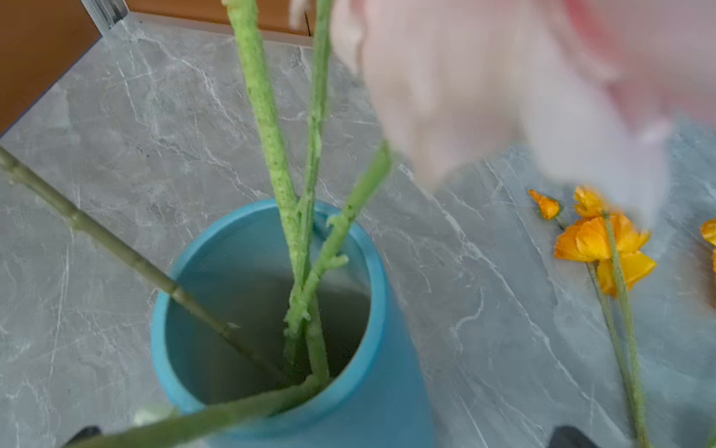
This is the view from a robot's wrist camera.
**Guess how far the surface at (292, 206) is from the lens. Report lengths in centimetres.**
14.4 cm

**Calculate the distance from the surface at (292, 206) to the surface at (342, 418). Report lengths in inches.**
2.3 in

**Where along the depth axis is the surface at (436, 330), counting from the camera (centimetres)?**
35.2 cm

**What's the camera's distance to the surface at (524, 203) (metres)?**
0.401 m

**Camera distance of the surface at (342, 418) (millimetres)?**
122 mm

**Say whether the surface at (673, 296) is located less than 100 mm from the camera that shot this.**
nope

